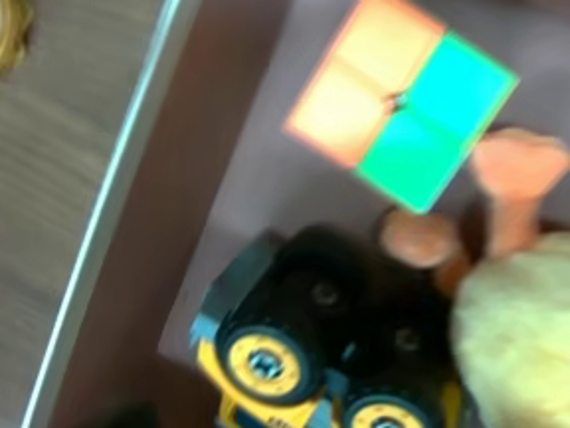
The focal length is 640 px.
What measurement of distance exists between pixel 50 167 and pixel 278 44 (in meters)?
0.107

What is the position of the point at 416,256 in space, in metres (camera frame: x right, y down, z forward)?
(0.045, 0.015, 0.216)

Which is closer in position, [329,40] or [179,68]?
[179,68]

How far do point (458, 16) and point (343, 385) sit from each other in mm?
133

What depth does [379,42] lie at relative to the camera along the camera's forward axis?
182mm

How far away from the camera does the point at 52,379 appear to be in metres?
0.190

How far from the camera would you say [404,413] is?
0.187 metres

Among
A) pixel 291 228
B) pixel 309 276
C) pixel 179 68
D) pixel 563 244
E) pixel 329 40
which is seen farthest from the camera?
pixel 291 228

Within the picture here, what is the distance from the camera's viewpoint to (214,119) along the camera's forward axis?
216mm

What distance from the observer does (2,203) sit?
0.937 ft

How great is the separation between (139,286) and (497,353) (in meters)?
0.117

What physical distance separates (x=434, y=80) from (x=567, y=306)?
77mm

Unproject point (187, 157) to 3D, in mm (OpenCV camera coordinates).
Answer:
(-29, -18, 207)

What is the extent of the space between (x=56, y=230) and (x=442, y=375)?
17.0 cm

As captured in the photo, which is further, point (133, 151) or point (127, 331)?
point (127, 331)

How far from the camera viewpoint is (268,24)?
22.1 cm

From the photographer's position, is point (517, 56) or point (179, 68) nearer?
point (179, 68)

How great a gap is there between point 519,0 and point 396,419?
146 mm

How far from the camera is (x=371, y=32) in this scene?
18.2 centimetres

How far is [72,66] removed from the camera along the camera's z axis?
0.867 feet

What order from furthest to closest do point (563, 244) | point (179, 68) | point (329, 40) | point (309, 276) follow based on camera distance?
point (329, 40)
point (309, 276)
point (563, 244)
point (179, 68)

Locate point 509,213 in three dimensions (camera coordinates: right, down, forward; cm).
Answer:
(7.3, 0.0, 20.0)

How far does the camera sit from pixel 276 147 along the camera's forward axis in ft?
0.821
